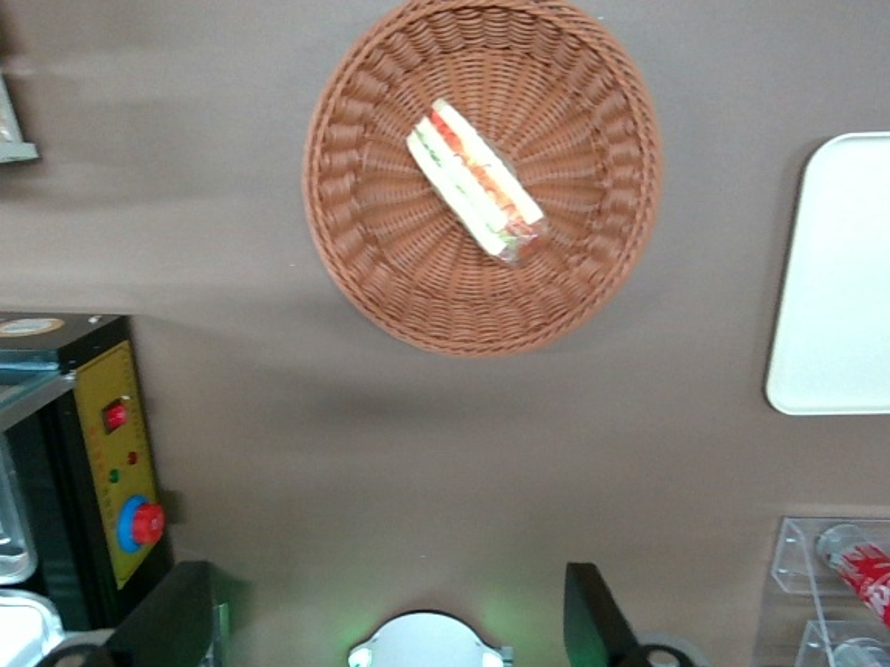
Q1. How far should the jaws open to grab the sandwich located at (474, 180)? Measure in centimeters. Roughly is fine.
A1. Approximately 5 centimeters.

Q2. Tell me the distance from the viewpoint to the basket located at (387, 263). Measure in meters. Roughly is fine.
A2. 0.56 meters or so.

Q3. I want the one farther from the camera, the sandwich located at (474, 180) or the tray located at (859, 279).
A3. The tray.

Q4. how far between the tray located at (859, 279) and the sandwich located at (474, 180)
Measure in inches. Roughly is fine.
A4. They're about 15 inches apart.

